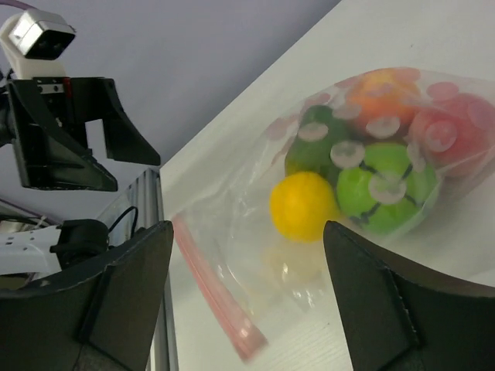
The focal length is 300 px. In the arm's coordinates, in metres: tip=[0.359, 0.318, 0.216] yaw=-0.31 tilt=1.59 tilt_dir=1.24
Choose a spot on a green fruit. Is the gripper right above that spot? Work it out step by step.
Green fruit: pixel (379, 189)
Spot straight below the gripper: (382, 330)
Gap right in the image: about 0.051 m
Gap up in the image: about 0.080 m
Image right, in the arm's axes = (cos(yaw), sin(yaw)) = (cos(-0.31), sin(-0.31)) = (0.952, -0.305)
Image up, in the arm's axes = (-sin(yaw), cos(yaw)) = (0.305, 0.952)
Move = gap right * image right + gap up * image up = 0.051 * (0.952, -0.305) + 0.080 * (0.305, 0.952) = (0.073, 0.061) m
Target = tip + move = (0.359, 0.318) + (0.073, 0.061) = (0.432, 0.379) m
Length of the move = sqrt(0.073^2 + 0.061^2) = 0.095 m
Lined up (within 0.02 m)? 0.095 >= 0.02, so no
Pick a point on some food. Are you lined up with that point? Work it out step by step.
Food: pixel (363, 171)
Spot straight below the gripper: (382, 330)
Gap right in the image: about 0.045 m (measured parallel to the ground, though from here the point appears left of the landing spot)
Gap up in the image: about 0.098 m
Image right, in the arm's axes = (cos(yaw), sin(yaw)) = (cos(-0.31), sin(-0.31)) = (0.952, -0.305)
Image up, in the arm's axes = (-sin(yaw), cos(yaw)) = (0.305, 0.952)
Move = gap right * image right + gap up * image up = 0.045 * (0.952, -0.305) + 0.098 * (0.305, 0.952) = (0.073, 0.080) m
Target = tip + move = (0.359, 0.318) + (0.073, 0.080) = (0.432, 0.398) m
Length of the move = sqrt(0.073^2 + 0.080^2) = 0.108 m
Lined up (within 0.02 m)? 0.108 >= 0.02, so no
